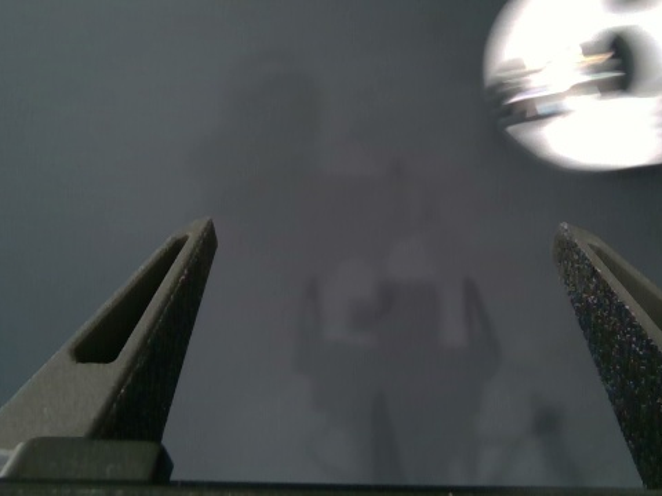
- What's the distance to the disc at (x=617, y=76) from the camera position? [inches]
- 11.8 inches
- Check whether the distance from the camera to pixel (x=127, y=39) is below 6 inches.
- No
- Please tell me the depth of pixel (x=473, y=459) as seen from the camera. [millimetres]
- 293 millimetres
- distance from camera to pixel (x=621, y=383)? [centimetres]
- 9.2 centimetres
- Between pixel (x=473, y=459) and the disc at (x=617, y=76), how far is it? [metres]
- 0.280 metres
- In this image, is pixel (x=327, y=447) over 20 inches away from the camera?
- No
